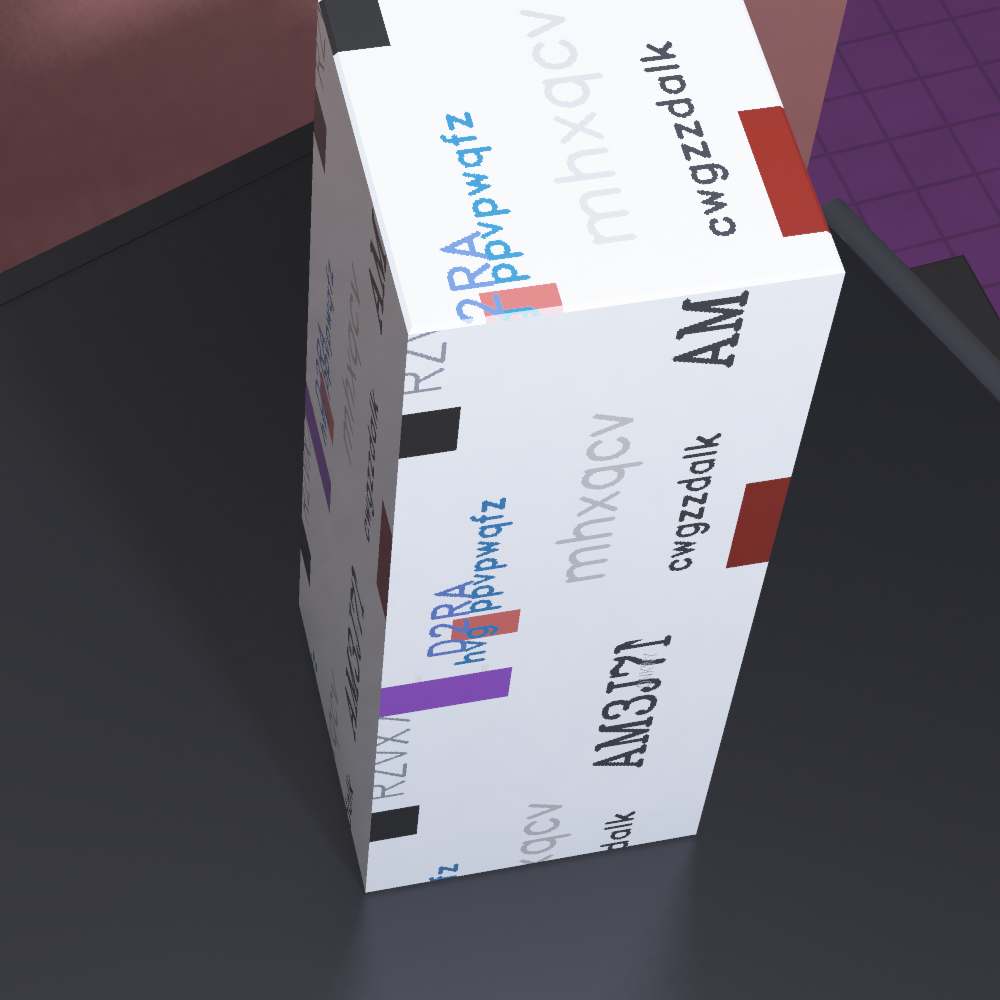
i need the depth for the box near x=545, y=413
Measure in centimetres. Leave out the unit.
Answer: 49.1
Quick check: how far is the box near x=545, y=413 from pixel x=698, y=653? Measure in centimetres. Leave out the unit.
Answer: 9.4
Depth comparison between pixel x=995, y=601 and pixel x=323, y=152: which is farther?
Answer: pixel x=995, y=601
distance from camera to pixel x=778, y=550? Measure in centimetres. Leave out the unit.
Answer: 67.7
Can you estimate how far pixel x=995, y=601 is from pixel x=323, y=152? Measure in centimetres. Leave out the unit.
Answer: 22.3
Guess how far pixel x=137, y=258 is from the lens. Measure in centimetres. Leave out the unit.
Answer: 71.1
